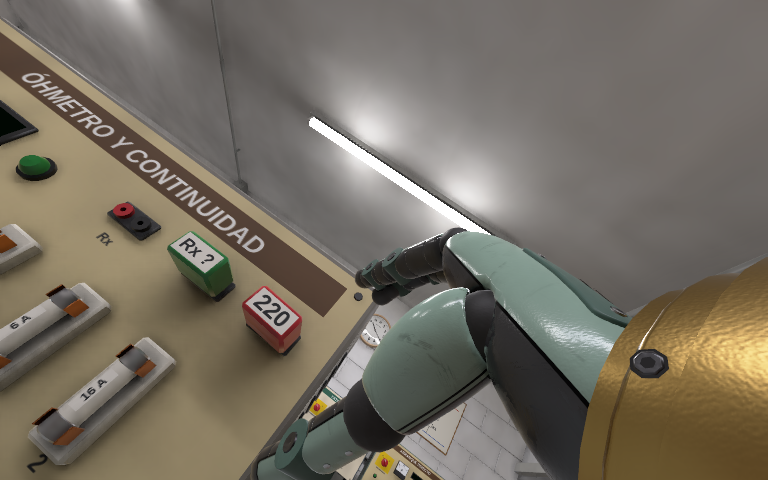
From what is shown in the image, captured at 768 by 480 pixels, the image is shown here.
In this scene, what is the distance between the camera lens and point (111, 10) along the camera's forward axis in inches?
107.23

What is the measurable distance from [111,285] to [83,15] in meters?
4.395

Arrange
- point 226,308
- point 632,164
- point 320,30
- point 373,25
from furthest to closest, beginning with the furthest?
point 320,30 → point 373,25 → point 632,164 → point 226,308

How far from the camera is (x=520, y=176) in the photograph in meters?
1.691

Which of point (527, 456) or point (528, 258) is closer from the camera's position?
point (528, 258)

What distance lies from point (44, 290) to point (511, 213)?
1.921 metres

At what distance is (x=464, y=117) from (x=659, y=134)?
2.649 ft

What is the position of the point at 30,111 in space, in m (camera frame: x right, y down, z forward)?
(-0.318, -0.116, 0.288)

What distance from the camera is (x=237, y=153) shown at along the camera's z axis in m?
3.080

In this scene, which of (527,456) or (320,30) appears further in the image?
(527,456)

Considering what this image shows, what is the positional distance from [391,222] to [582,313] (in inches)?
95.93

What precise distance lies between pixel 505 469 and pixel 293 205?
114.87 inches

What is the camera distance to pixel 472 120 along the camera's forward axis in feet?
5.383

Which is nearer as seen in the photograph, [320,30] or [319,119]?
[320,30]

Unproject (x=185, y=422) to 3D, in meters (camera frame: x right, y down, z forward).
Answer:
(-0.121, 0.111, 0.195)

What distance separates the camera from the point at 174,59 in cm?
267.9

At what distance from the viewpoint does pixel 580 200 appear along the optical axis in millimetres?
1601

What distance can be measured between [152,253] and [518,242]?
6.527 ft

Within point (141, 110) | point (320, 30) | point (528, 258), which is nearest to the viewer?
point (528, 258)

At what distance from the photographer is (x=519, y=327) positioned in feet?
0.211

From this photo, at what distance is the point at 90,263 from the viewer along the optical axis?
0.758ft

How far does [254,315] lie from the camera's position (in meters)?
0.200

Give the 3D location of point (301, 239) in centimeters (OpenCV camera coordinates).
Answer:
(-7.4, 0.0, 28.7)
